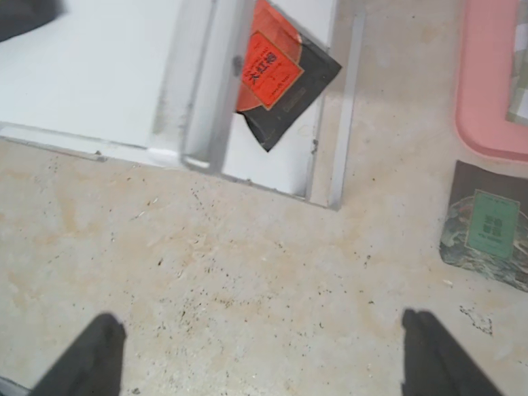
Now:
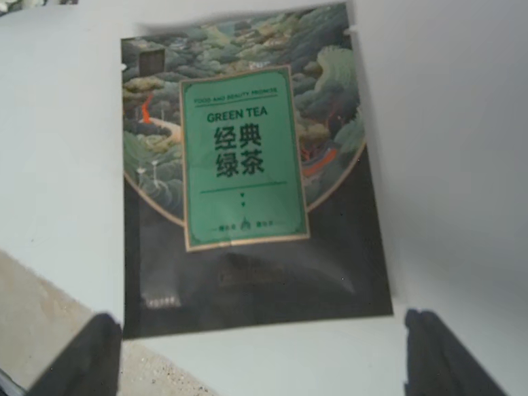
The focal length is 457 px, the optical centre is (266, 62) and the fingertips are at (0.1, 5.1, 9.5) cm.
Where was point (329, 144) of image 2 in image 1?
out of view
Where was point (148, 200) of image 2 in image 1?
out of view
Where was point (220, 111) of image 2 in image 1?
out of view
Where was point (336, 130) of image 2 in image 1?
out of view
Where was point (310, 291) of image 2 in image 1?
[11, 22]
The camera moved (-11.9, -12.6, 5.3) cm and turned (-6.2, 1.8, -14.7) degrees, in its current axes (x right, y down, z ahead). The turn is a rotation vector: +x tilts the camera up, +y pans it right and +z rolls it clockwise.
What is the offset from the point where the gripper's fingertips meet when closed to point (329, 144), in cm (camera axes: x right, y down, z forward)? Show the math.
Same point in image 1: out of view, so can't triangulate
Depth by eye: about 14.5 cm
Right of the camera: about 2.0 cm
Down from the camera: about 2.4 cm
Offset = (right, down, depth) - fingertips = (2.0, 2.4, 14.5) - (0.1, 5.1, 9.5) = (1.9, -2.7, 5.0) cm
Is that point where the fingertips would close? no
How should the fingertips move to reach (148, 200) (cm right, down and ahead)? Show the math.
Same point in image 1: out of view, so can't triangulate
Depth by eye: about 14.9 cm
Right of the camera: about -3.8 cm
Down from the camera: about 4.2 cm
Offset = (right, down, depth) - fingertips = (-3.8, 4.2, 14.9) - (0.1, 5.1, 9.5) = (-3.9, -0.9, 5.4) cm
Is that point where the fingertips would close? no
